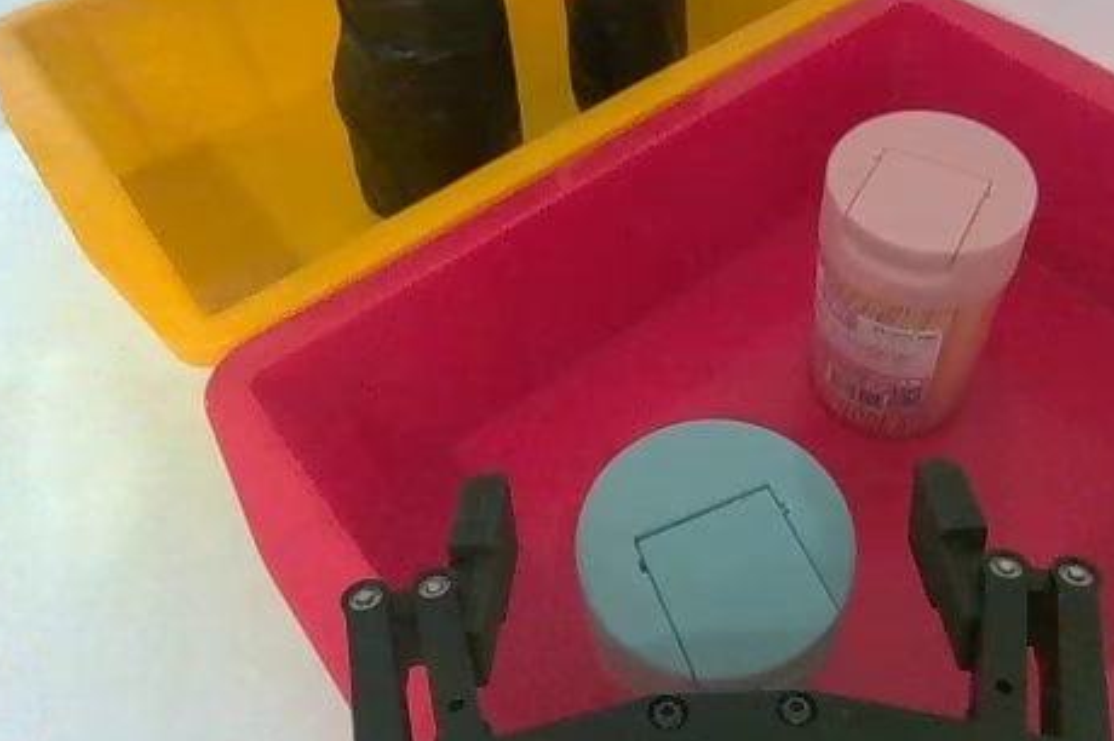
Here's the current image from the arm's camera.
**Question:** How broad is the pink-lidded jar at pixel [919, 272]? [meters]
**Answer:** 0.045 meters

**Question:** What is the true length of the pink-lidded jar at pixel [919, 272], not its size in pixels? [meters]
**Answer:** 0.089 meters

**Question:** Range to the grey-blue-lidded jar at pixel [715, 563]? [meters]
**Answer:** 0.162 meters

